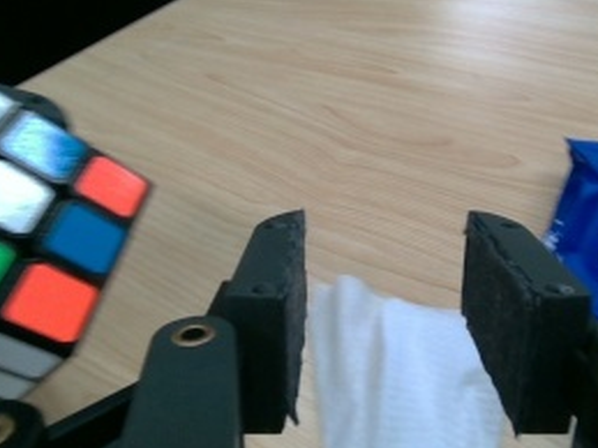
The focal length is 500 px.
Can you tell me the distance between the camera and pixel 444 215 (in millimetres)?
254

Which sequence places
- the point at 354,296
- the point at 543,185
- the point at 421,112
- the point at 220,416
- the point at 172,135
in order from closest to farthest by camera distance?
1. the point at 220,416
2. the point at 354,296
3. the point at 543,185
4. the point at 421,112
5. the point at 172,135

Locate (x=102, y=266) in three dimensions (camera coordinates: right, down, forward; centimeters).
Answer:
(-4.8, 1.1, 12.8)

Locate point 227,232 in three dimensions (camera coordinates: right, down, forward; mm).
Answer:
(-38, 4, 278)

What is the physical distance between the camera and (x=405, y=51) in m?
0.38

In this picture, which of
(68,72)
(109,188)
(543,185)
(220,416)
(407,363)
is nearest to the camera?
(220,416)

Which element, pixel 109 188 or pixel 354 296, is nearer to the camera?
pixel 109 188

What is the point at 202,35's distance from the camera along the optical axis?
47.1cm

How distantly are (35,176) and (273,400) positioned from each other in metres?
0.09

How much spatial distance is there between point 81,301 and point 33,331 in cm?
1.2

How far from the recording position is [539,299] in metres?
0.07

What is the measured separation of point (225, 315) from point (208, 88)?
1.148 feet

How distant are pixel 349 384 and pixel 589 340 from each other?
0.14 metres

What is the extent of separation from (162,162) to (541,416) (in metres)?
0.30

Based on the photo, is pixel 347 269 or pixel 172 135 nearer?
pixel 347 269

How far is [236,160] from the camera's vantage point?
32.3 cm

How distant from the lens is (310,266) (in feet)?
0.82

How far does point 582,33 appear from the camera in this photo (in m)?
0.35

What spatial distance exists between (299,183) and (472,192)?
9.8 centimetres

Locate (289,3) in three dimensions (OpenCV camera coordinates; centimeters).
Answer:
(-0.8, -21.6, 49.1)

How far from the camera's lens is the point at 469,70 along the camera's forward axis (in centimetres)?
34.7

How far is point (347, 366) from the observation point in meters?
0.21

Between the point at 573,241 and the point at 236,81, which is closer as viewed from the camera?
the point at 573,241
